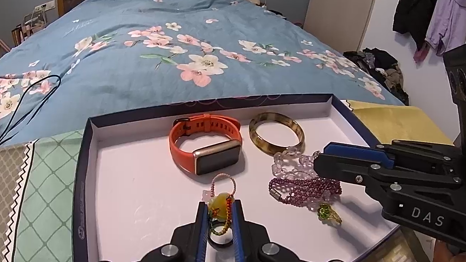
1. Where would the tray at (x=131, y=194) land, top or bottom, once the image is given a quarter-turn counterclockwise?
bottom
2. If this photo were mirrored side-to-side, on which side of centre would the tray at (x=131, y=194) be: right or left?
right
